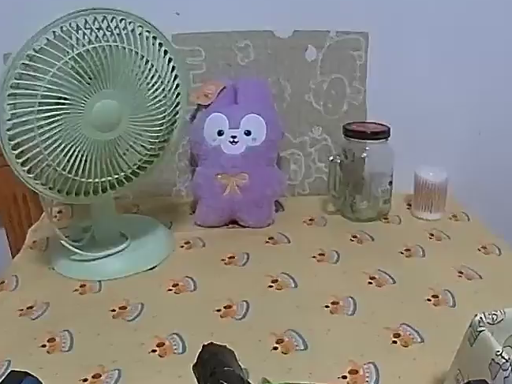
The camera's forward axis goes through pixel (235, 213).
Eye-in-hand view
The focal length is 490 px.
What are the camera-frame x, y, z coordinates of the green desk fan, in meters? The axes are x right, y down, z forward. (-0.155, -0.143, 0.462)
Relative to the camera, where is the purple plush toy? Axes are x right, y down, z forward; units are meters. (-0.011, -0.146, 0.691)
